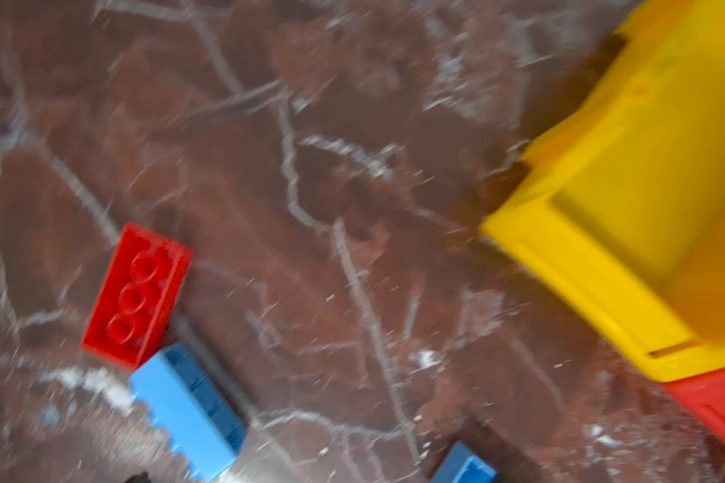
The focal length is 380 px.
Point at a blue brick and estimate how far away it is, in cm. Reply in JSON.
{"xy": [172, 385], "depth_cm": 18.6}
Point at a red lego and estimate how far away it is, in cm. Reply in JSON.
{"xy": [150, 261], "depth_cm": 19.7}
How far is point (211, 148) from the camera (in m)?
0.217
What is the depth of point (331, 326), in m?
0.219
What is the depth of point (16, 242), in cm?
21.5
